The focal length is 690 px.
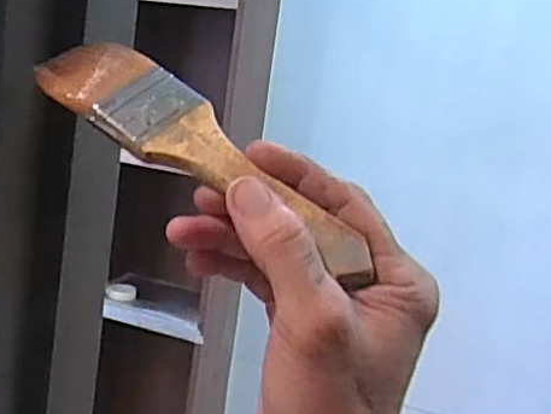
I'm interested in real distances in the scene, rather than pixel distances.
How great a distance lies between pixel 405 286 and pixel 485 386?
2509 mm

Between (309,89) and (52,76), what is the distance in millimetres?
2400

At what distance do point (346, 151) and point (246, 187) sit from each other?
97.35 inches

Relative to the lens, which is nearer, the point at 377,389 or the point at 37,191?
the point at 377,389

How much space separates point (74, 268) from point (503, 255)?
2.24m

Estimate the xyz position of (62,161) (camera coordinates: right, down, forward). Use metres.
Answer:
(-0.113, -0.024, 0.356)

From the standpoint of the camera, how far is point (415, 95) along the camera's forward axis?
250.4 centimetres

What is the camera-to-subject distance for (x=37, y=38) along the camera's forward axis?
13.36 inches

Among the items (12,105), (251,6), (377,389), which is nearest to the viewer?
(377,389)

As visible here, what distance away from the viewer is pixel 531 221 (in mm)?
2318

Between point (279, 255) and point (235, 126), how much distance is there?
6.071ft

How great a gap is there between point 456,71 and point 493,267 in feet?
2.24

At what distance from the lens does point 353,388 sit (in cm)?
25.4

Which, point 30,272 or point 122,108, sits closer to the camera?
point 122,108

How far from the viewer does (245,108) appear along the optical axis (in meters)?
2.10

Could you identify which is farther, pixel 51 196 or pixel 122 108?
pixel 51 196

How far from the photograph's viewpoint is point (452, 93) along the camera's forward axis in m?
2.42

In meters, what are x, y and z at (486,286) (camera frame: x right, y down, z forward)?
(0.736, 0.273, 2.544)

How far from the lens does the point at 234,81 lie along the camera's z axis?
2.04m

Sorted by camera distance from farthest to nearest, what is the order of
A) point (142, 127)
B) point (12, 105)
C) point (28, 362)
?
1. point (28, 362)
2. point (12, 105)
3. point (142, 127)

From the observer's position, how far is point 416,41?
95.63 inches

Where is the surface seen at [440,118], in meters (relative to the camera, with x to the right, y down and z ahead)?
(0.572, -0.313, 2.463)

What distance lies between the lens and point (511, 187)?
2.35 meters
